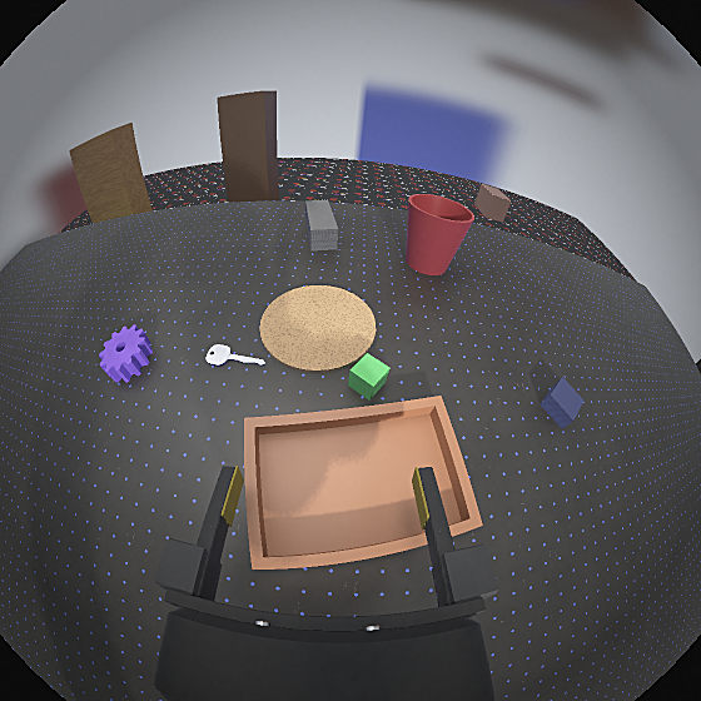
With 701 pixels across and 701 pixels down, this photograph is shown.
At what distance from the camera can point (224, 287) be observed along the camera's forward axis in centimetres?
27.5

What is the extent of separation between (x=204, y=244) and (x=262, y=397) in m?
0.26

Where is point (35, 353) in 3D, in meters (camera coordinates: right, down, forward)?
(-0.399, 0.004, 0.192)

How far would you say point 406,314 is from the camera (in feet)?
0.88

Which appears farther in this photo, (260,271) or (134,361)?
(260,271)

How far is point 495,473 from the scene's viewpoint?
0.570 ft

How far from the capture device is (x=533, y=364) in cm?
24.2

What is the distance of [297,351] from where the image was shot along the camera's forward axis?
0.23 metres

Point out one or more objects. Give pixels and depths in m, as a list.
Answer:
- coaster [317, 328]: 0.242 m
- cup [434, 233]: 0.263 m
- tray [348, 482]: 0.165 m
- block [368, 376]: 0.195 m
- key [227, 356]: 0.217 m
- gear [128, 357]: 0.188 m

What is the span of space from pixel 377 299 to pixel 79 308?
1.260ft

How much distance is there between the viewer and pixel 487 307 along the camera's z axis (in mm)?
288

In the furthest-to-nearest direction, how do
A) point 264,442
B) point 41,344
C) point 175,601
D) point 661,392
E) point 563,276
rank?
point 563,276 → point 661,392 → point 41,344 → point 264,442 → point 175,601

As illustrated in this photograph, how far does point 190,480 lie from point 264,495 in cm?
5.5

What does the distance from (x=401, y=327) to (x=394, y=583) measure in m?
0.21

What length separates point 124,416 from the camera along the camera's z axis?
0.570 ft

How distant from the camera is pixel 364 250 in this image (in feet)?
1.09

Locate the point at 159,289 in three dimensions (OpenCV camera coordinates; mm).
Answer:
(-221, -70, 268)

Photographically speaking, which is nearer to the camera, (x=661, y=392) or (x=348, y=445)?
(x=348, y=445)
